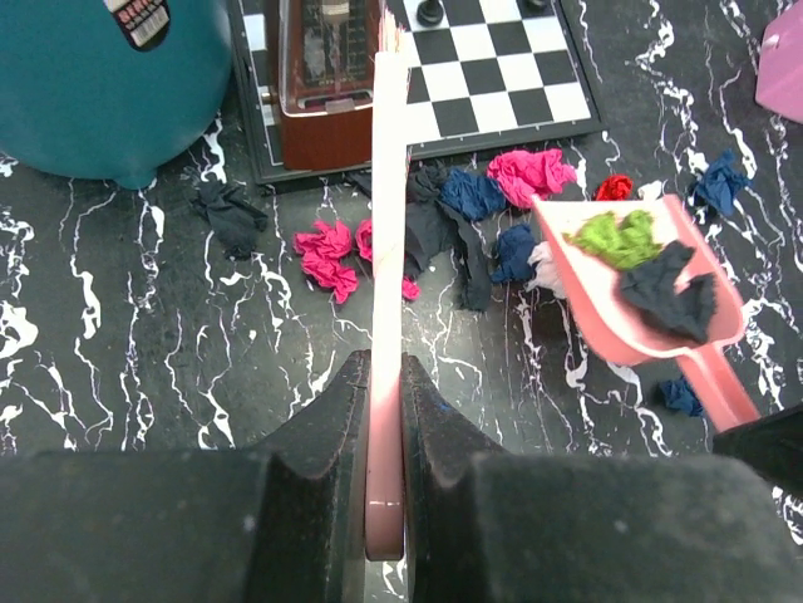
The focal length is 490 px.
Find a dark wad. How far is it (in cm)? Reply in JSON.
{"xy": [665, 293], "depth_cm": 32.0}
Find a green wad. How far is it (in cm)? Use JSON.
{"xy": [617, 238], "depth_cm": 31.5}
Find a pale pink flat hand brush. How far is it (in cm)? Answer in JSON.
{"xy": [390, 214], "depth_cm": 14.2}
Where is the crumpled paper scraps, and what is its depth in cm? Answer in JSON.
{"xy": [527, 173], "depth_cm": 41.5}
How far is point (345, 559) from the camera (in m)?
0.07
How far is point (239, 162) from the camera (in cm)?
41.4
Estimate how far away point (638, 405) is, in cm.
41.2
